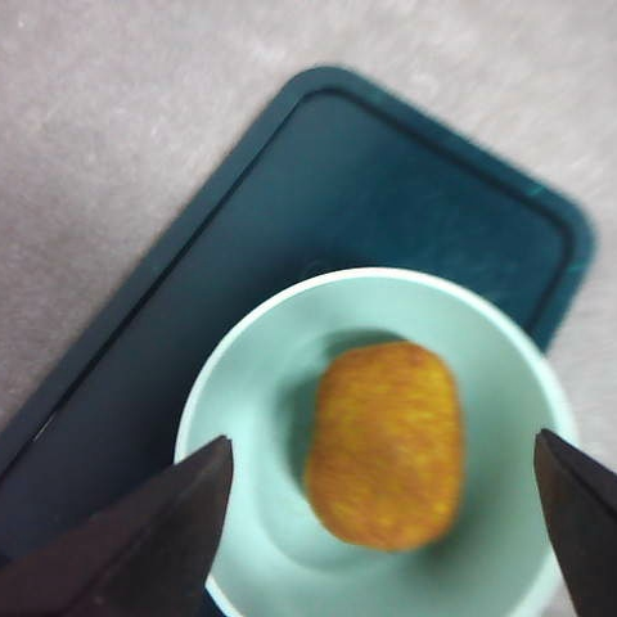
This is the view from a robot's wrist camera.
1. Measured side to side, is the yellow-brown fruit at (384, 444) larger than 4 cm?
yes
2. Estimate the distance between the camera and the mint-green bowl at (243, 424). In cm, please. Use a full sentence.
The mint-green bowl at (243, 424) sits 21.1 cm from the camera.
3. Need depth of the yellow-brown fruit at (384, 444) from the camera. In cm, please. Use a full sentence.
From the lens, the yellow-brown fruit at (384, 444) is about 18.9 cm away.
